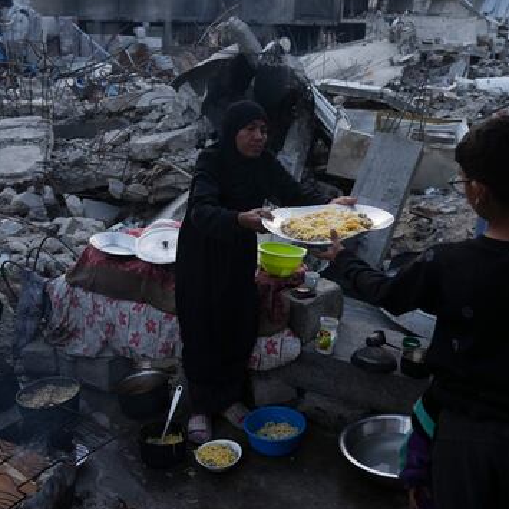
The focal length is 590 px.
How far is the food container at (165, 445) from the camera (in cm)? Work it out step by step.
Edge pixels: (138, 445), (186, 445)
Physical size ≈ 29.5 cm
Apparent size = 186 − 138 = 48 px
Distance = focal length × physical size ÷ apparent size = 590 × 29.5 ÷ 48 = 362.6 cm
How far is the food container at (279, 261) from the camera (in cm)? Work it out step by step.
Edge pixels: (257, 253), (307, 253)
Physical size ≈ 34.4 cm
Apparent size = 307 − 257 = 50 px
Distance = focal length × physical size ÷ apparent size = 590 × 34.4 ÷ 50 = 405.9 cm
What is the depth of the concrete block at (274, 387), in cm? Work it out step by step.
Edge pixels: (251, 389), (297, 390)
Physical size ≈ 31.9 cm
Apparent size = √((297 − 251)² + (390 − 389)²) = 46 px
Distance = focal length × physical size ÷ apparent size = 590 × 31.9 ÷ 46 = 409.2 cm
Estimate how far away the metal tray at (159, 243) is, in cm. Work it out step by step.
Edge pixels: (135, 245), (177, 245)
Physical size ≈ 31.5 cm
Apparent size = 177 − 135 = 42 px
Distance = focal length × physical size ÷ apparent size = 590 × 31.5 ÷ 42 = 442.5 cm
